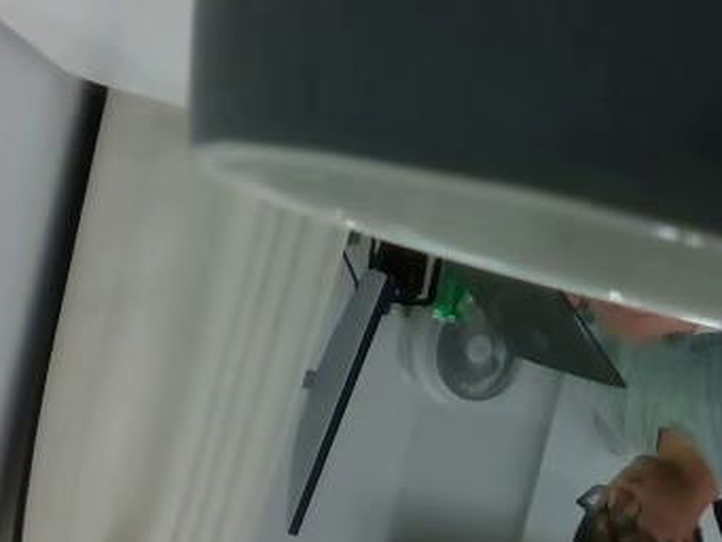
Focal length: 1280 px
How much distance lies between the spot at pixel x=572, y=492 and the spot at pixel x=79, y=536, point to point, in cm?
Roughly 273.7 centimetres.
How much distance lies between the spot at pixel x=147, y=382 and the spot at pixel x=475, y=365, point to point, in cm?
Roughly 258.6 centimetres.
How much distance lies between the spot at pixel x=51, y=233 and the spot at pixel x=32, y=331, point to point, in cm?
Roughly 7.2 centimetres.
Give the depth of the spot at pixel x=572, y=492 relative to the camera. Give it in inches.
I'd say 138.1 inches.
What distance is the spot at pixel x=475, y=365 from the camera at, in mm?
It's 3449 millimetres away.
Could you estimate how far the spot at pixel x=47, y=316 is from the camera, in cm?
The spot at pixel x=47, y=316 sits about 95.7 centimetres away.
